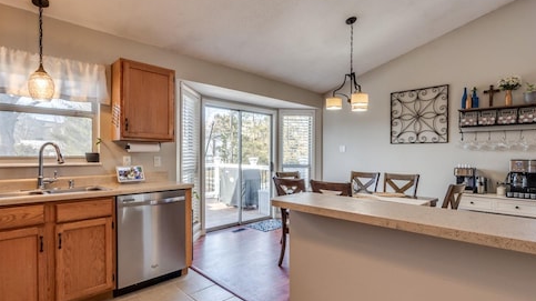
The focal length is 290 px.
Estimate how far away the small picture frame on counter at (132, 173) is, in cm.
297.3
